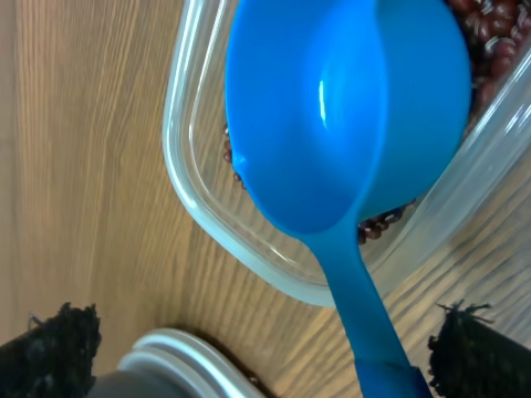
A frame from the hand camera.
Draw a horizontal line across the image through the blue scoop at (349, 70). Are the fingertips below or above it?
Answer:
below
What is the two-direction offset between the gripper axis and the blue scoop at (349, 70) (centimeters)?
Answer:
right: 3.2 and up: 5.7
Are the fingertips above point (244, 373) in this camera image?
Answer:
yes
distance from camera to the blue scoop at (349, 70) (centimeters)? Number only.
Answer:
15.0
